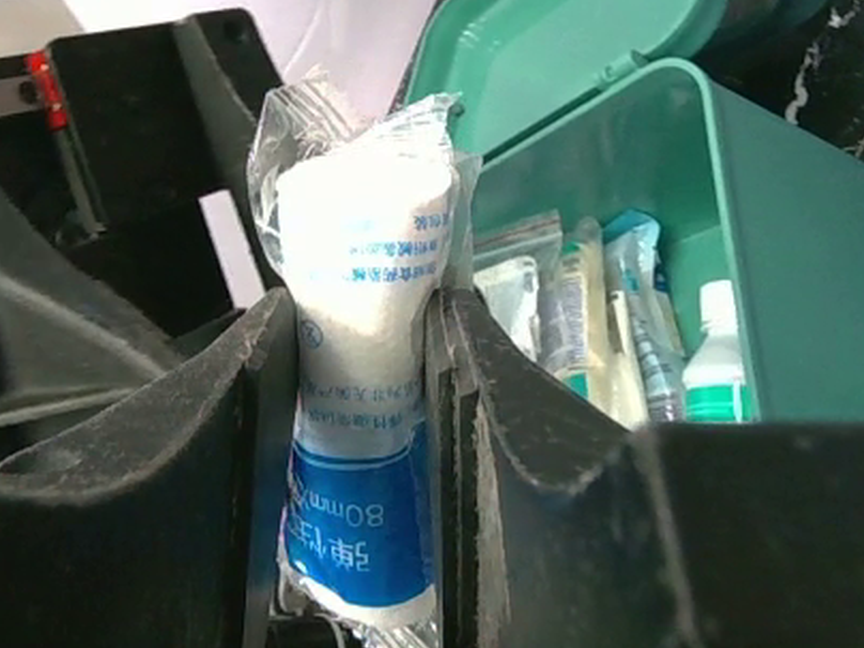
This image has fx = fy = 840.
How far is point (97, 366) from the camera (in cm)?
15.9
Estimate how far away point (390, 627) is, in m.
0.154
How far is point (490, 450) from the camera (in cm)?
7.5
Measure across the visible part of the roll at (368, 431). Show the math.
True size ≈ 9.0 cm
Edge pixels: (368, 129), (368, 625)
Size in the image = 625 - 129 = 496 px
